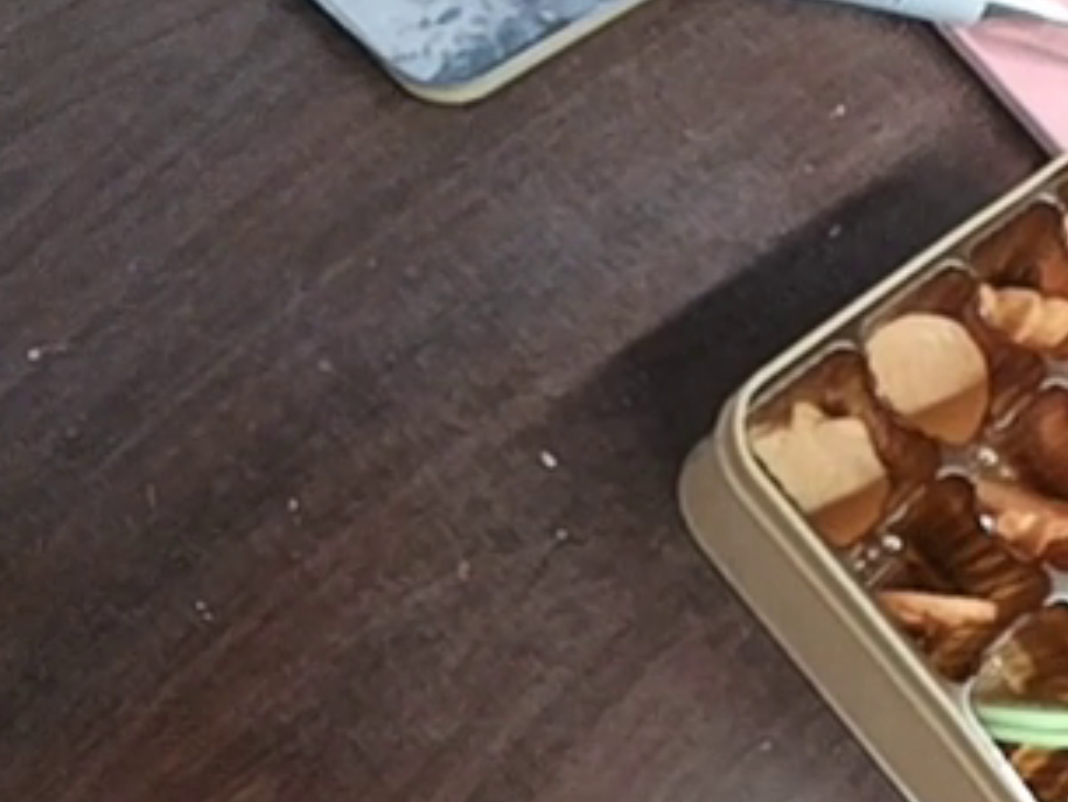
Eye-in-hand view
In an upside-down mirrored copy of this picture, flipped only top to bottom, which half holds the tan cookie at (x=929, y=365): right or left?
right

If a hook dragged the tan cookie horizontally until it reached the nearer side edge of the picture, would it move right or left?
right

